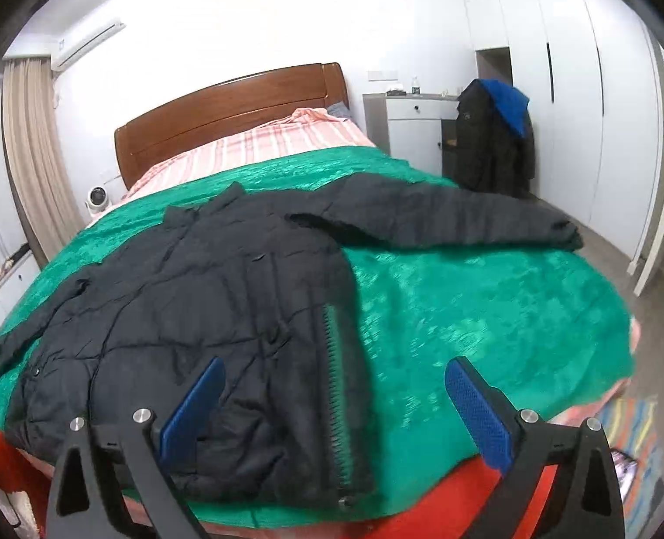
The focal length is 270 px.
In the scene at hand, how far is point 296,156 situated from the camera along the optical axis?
112.1cm

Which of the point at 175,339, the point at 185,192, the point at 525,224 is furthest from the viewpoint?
the point at 185,192

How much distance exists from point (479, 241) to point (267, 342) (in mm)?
307

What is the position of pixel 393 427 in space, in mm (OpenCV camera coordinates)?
(48, 123, 178)

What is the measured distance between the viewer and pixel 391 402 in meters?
0.195

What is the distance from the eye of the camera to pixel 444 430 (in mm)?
164

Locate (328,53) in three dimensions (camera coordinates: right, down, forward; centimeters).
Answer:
(-2.7, -170.8, 159.2)

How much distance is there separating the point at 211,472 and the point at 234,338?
4.78 inches

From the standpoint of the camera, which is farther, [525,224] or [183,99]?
[183,99]

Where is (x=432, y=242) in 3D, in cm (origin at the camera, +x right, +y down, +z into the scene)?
(14.1, -3.9, 35.3)

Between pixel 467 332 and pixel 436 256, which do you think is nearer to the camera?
pixel 467 332

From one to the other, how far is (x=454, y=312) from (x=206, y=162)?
1.594 meters

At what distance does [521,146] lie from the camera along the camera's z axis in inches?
51.98

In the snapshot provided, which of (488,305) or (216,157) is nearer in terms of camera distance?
(488,305)

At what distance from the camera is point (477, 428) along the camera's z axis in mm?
70

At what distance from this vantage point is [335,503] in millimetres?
106

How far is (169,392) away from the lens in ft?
0.545

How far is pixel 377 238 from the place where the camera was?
37.4 centimetres

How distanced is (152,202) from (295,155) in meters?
0.670

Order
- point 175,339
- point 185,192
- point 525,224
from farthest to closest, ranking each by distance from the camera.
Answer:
point 185,192, point 525,224, point 175,339

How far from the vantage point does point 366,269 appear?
341 mm

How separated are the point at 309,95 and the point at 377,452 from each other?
209.9cm

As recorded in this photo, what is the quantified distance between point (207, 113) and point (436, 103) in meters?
1.661
